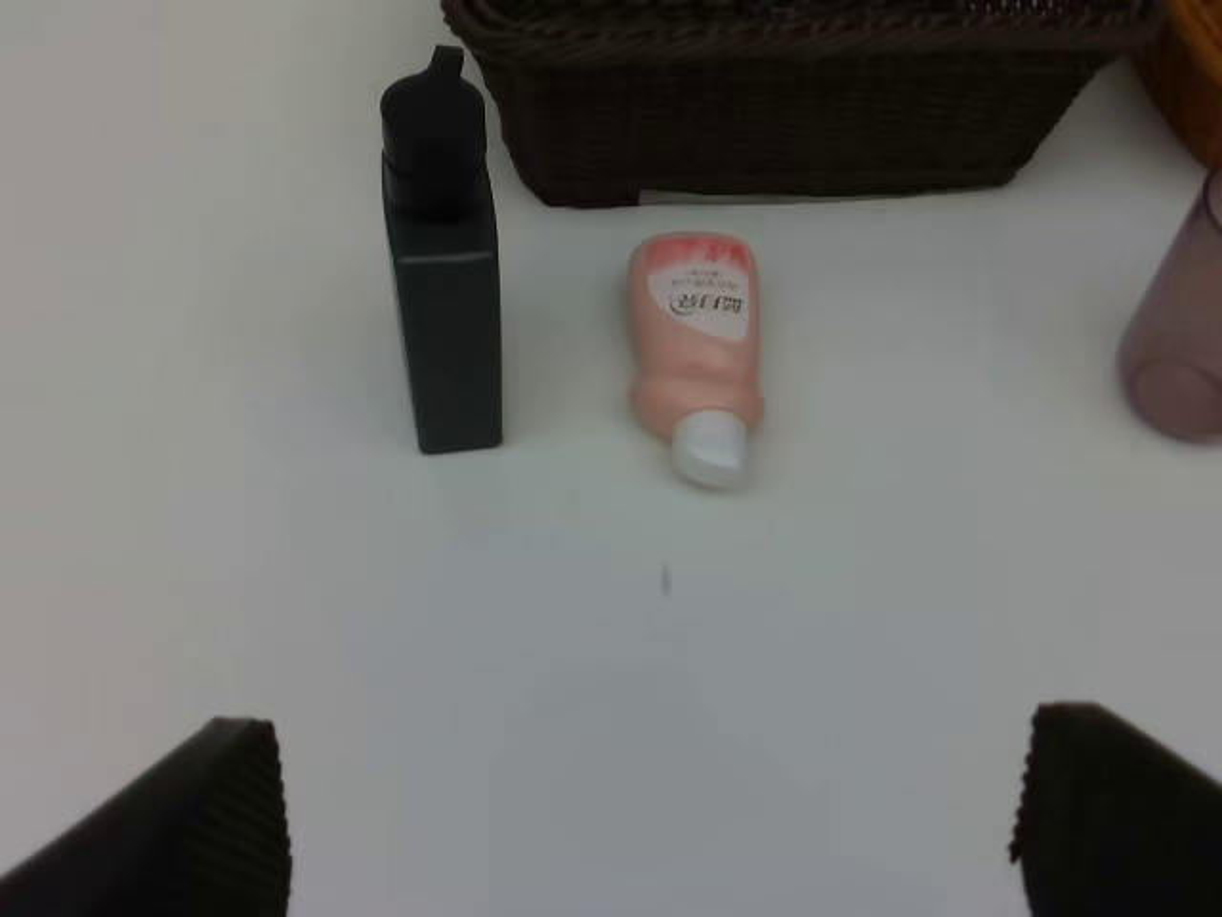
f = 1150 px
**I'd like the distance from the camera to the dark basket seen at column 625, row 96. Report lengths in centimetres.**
Around 47.1 cm

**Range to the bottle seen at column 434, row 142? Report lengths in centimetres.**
Around 35.2 cm

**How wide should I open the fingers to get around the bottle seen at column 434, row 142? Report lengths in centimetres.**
Around 3.3 cm

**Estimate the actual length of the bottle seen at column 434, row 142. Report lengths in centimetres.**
Around 14.0 cm

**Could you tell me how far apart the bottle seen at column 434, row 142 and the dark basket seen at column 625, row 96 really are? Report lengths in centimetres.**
Around 14.2 cm

